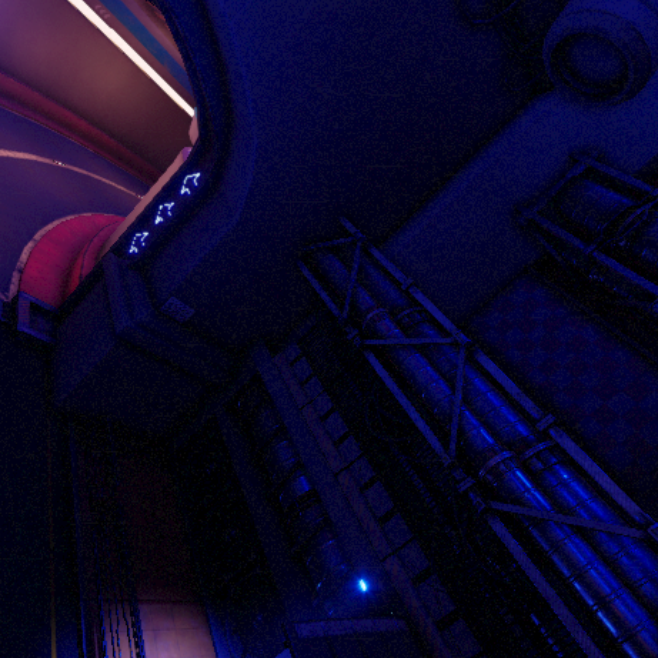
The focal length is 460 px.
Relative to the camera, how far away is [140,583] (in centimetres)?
1166

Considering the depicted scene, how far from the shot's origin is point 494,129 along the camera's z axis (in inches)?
617

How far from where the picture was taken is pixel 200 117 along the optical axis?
16130mm

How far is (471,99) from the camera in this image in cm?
1467

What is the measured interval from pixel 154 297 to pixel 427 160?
9700 millimetres

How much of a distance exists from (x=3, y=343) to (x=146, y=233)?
236 inches

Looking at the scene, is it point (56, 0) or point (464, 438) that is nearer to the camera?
point (464, 438)

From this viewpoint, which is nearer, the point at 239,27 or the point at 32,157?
the point at 239,27

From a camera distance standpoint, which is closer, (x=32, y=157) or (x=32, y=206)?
(x=32, y=206)

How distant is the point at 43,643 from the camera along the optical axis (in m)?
9.00

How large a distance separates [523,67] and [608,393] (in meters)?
10.0

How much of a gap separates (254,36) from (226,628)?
50.5 ft

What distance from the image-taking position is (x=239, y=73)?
475 inches

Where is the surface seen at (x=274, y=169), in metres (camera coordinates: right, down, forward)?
(-1.52, -4.39, 13.27)

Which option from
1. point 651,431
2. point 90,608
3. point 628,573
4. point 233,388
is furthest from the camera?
point 233,388

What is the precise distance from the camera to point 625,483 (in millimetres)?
11682

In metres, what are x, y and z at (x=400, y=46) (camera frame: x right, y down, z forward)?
(1.87, -7.32, 12.84)

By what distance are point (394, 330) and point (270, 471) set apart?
20.1 ft

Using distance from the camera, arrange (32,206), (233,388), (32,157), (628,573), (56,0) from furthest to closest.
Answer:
1. (56,0)
2. (32,157)
3. (32,206)
4. (233,388)
5. (628,573)

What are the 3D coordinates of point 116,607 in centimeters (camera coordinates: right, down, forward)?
(-496, 652, 999)

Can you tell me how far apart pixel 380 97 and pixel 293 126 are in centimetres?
264

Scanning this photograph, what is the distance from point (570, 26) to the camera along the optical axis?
11.2 m

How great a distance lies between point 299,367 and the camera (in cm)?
1495
